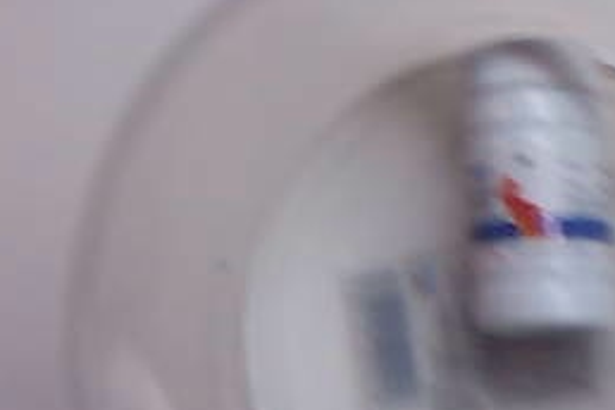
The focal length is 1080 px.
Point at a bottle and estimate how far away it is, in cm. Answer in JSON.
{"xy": [544, 234], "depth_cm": 23.3}
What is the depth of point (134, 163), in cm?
30.5
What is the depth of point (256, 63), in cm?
30.3
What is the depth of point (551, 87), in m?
0.241
